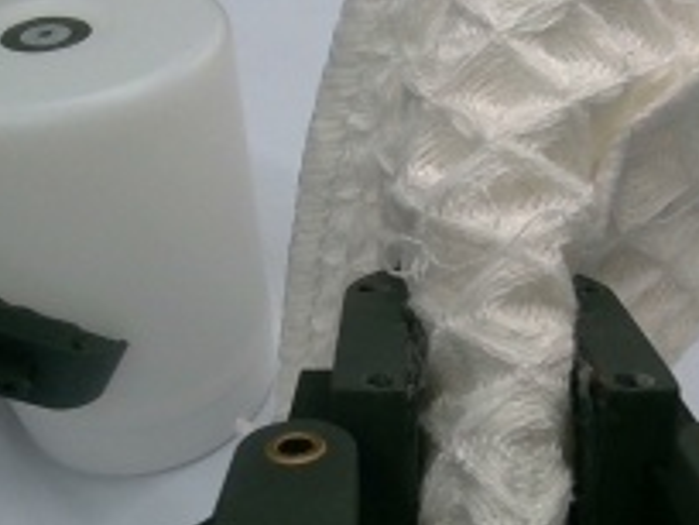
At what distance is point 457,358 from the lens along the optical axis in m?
0.086

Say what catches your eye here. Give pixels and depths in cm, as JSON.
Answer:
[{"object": "bunched white knitted cloth", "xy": [529, 138], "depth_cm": 9.2}]

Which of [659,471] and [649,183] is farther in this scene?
[649,183]

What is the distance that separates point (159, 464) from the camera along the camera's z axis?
22.6 cm

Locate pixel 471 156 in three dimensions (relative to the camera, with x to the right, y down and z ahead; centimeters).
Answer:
(1.5, -1.3, 9.2)

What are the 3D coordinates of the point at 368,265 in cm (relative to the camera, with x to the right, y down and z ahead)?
(0.3, 0.1, 11.7)

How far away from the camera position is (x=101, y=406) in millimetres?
207

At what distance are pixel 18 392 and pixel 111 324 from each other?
0.085 ft

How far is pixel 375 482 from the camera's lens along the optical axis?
0.077 metres

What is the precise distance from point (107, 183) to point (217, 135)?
1.20 inches

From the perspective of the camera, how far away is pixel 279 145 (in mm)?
362

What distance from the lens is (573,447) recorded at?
8.0 cm

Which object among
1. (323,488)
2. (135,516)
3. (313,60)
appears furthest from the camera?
(313,60)

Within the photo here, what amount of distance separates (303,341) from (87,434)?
10.5 cm

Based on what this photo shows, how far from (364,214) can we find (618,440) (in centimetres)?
5.7

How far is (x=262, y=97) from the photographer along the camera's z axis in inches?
15.67

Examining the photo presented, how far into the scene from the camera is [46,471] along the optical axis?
233 millimetres

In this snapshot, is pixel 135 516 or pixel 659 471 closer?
pixel 659 471
